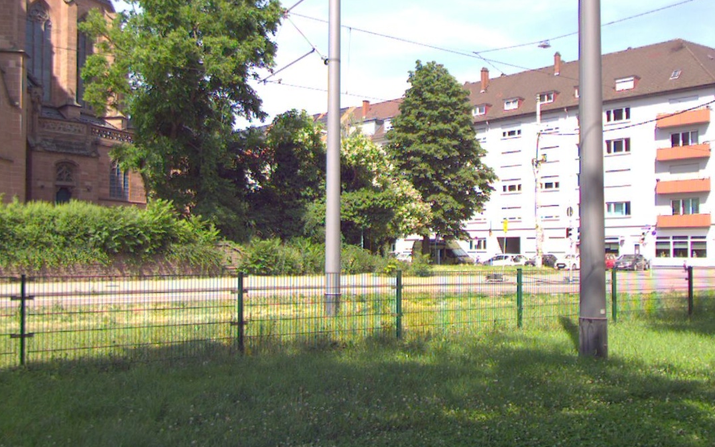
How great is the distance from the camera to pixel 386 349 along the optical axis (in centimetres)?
801

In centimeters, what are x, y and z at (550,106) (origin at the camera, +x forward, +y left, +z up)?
(6798, -1939, 1137)

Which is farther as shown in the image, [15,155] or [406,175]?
[406,175]

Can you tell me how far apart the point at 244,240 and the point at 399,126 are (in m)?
20.9

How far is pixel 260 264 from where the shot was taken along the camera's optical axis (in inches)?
1344

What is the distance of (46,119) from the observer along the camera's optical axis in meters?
44.3

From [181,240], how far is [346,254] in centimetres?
1093

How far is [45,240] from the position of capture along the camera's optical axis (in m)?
26.8

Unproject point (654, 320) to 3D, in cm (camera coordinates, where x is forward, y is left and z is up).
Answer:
(1209, -530, -167)

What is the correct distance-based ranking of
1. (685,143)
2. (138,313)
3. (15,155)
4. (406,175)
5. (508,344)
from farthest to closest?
(685,143) → (406,175) → (15,155) → (138,313) → (508,344)

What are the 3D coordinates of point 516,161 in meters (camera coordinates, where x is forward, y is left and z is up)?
(70.70, -16.71, 6.29)

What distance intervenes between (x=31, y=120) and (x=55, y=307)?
3350 cm

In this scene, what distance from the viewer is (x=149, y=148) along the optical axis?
34.2m

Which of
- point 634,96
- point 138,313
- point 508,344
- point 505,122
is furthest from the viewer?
point 505,122

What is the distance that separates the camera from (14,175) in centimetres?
3473

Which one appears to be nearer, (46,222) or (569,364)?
(569,364)

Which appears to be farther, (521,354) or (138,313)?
(138,313)

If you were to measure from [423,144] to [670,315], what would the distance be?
40771mm

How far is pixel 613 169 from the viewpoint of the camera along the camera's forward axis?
6395cm

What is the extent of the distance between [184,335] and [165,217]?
21373 millimetres

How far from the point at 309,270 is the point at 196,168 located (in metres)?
9.06

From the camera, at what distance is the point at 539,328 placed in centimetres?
1123

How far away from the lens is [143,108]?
111ft
